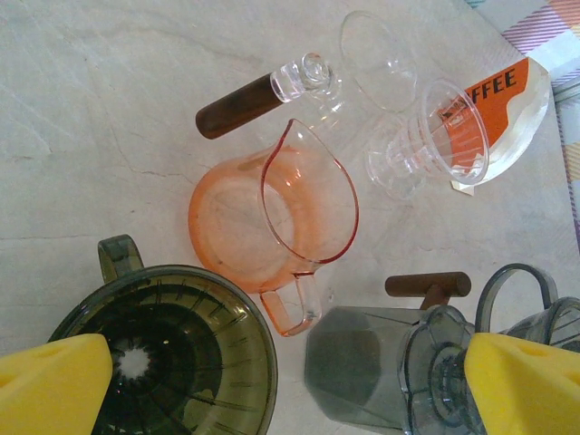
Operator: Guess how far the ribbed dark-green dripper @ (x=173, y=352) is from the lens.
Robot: Around 209mm
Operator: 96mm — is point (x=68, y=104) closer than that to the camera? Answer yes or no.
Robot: No
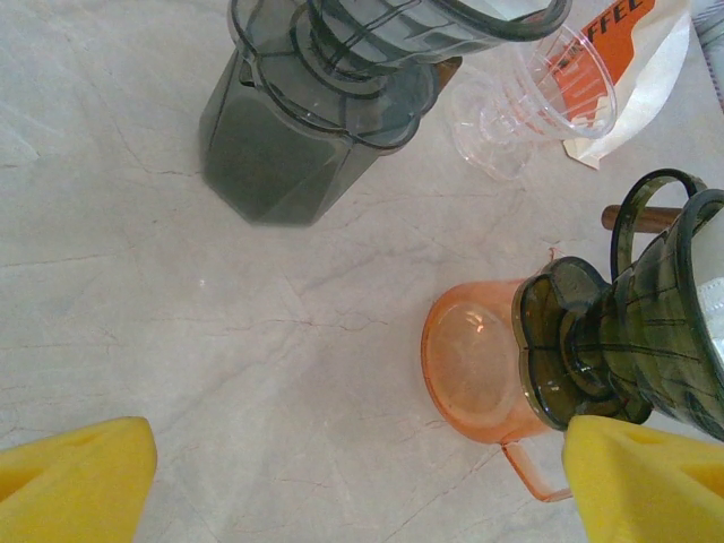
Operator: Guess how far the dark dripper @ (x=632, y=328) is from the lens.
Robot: Around 166mm
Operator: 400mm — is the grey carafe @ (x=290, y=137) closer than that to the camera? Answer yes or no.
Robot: Yes
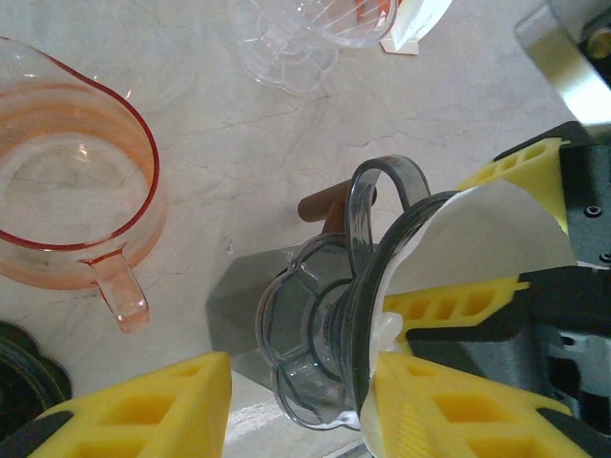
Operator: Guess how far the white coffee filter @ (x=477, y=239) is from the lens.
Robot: Around 130mm
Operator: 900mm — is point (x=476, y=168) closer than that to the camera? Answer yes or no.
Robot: Yes
